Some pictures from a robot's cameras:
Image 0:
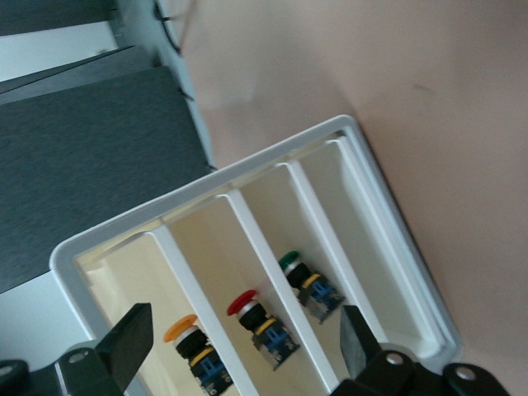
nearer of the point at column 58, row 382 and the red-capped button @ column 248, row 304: The point at column 58, row 382.
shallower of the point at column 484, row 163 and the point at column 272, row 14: The point at column 484, row 163.
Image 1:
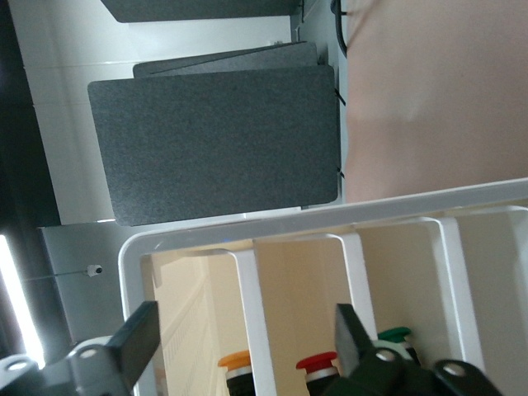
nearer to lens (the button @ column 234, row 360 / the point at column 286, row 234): The point at column 286, row 234.
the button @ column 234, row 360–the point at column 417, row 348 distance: 15.2 centimetres.
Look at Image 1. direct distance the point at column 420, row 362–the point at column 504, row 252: 11.1 centimetres.
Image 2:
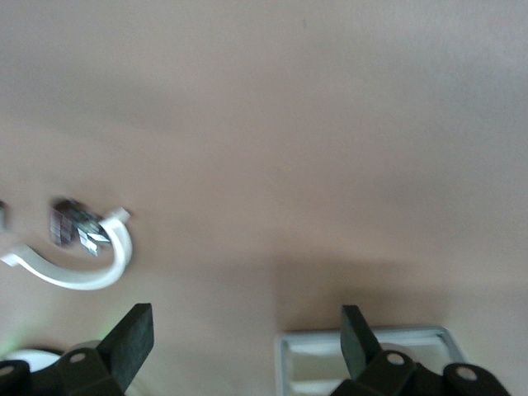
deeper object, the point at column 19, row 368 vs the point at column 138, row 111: The point at column 138, row 111.
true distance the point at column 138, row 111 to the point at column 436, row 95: 31.6 centimetres.
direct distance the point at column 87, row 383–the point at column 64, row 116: 34.1 centimetres.
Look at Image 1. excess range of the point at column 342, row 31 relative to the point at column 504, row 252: 34.5 centimetres.
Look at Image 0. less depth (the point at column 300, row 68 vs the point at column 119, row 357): The point at column 119, row 357.
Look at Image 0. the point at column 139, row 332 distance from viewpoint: 13.8 centimetres.
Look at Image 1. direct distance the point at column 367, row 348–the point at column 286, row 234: 8.7 centimetres.
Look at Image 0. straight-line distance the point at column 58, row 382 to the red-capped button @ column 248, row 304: 24.5 centimetres.
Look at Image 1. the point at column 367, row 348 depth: 11.4 centimetres.
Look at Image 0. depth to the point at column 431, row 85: 25.4 centimetres.
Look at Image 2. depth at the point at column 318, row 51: 31.1 centimetres.
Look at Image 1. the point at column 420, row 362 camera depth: 26.2 centimetres.
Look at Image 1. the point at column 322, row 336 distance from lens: 26.3 centimetres.
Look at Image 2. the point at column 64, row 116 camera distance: 35.0 centimetres.
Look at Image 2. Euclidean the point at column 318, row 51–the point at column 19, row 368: 31.7 centimetres.
